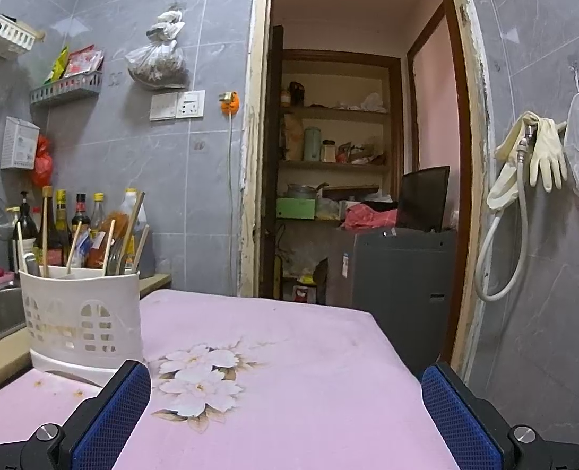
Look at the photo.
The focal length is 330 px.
The camera is separated from the spot at pixel column 96, row 249 by 77 centimetres.
The camera is separated from the spot at pixel column 511, row 391 by 74 centimetres.
The camera is separated from the spot at pixel column 385, row 105 by 210 centimetres.
The camera is separated from the spot at pixel column 368, row 186 by 213 centimetres.
The camera is separated from the spot at pixel column 290, row 279 by 209 centimetres.
The camera is separated from the spot at pixel column 371, row 116 by 212 centimetres.
